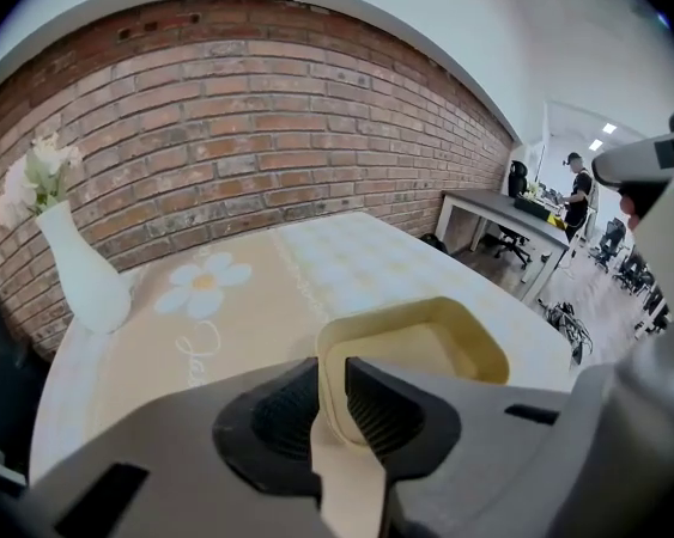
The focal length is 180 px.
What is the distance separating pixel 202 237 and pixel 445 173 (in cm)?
132.5

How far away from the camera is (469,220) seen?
1584 millimetres

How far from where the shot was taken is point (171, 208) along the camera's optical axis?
15.44 inches

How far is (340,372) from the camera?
0.16 metres

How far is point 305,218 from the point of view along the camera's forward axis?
655mm

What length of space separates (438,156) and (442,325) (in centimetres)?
110.3

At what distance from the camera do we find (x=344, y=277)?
0.29 meters

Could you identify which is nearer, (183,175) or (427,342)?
(427,342)

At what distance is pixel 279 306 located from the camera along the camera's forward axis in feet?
0.77

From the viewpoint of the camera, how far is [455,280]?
0.29 m

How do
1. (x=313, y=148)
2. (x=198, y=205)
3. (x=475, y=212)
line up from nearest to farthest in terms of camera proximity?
1. (x=198, y=205)
2. (x=313, y=148)
3. (x=475, y=212)

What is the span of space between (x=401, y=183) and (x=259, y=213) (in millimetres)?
683

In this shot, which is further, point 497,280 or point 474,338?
point 497,280

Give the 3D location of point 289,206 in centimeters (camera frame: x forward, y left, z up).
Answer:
(59.7, 16.5, 21.9)

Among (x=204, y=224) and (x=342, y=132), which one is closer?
(x=204, y=224)

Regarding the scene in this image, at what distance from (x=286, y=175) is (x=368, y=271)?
44.3 cm

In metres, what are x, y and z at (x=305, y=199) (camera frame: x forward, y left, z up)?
(0.617, 0.110, 0.251)

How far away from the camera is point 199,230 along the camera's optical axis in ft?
1.53

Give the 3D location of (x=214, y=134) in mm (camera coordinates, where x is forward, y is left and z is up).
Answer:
(364, 327, 365)

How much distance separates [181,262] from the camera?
1.038ft

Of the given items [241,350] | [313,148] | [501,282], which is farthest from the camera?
[501,282]

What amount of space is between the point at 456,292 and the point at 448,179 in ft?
3.73

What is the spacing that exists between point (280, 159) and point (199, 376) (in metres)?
0.58
